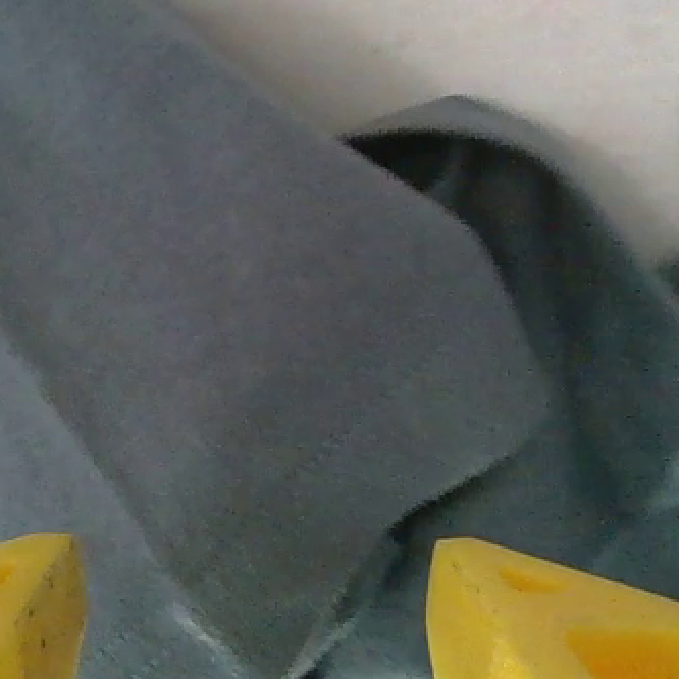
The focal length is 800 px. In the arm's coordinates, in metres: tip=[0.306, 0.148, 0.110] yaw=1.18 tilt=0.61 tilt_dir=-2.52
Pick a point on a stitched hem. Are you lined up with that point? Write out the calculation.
Stitched hem: pixel (384, 492)
Going straight down, the gripper lands at: (374, 473)
Offset right in the picture ≈ 0.001 m
Offset up in the picture ≈ -0.004 m
Picture right, in the arm's axes = (cos(yaw), sin(yaw)) = (cos(1.18), sin(1.18)) = (0.381, 0.925)
Picture up, in the arm's axes = (-sin(yaw), cos(yaw)) = (-0.925, 0.381)
Move = offset right × picture right + offset up × picture up = 0.001 × (0.381, 0.925) + (-0.004) × (-0.925, 0.381) = (0.004, -0.001) m
Target = tip + move = (0.306, 0.148) + (0.004, -0.001) = (0.310, 0.147) m
Length of the move = √(0.004² + (-0.001)²) = 0.004 m
Lined up (within 0.02 m)? 0.004 < 0.02, so yes
